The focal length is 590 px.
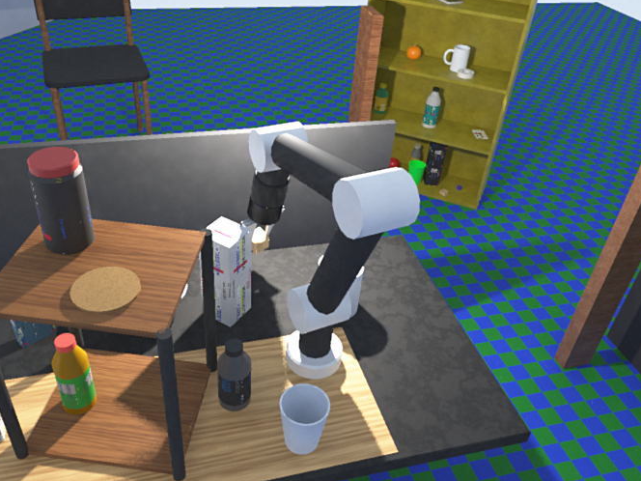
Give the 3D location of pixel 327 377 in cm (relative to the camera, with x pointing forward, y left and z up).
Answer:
(110.7, -1.3, -25.4)

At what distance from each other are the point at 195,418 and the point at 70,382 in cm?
21.0

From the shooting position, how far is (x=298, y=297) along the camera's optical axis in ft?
3.32

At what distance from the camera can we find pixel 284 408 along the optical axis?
96.2 centimetres

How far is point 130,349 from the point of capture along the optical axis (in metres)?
1.12

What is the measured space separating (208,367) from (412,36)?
6.727 feet

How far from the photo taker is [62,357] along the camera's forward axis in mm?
917

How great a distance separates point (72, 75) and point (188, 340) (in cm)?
182.0

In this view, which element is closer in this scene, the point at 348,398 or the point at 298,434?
the point at 298,434

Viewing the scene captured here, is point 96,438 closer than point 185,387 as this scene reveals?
Yes

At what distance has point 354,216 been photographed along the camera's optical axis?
0.77m

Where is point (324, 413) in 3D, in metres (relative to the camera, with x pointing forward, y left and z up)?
(0.959, -0.007, -0.279)

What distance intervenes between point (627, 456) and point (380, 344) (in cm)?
103.6

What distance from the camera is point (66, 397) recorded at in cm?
95.8

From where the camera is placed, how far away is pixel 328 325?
105.6 cm

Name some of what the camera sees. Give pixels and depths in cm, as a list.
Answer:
- block [260, 240]: 126.2 cm
- cup [303, 410]: 99.7 cm
- jar [61, 200]: 78.4 cm

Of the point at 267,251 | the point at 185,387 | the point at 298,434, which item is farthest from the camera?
the point at 267,251

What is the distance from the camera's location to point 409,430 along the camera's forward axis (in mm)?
1030
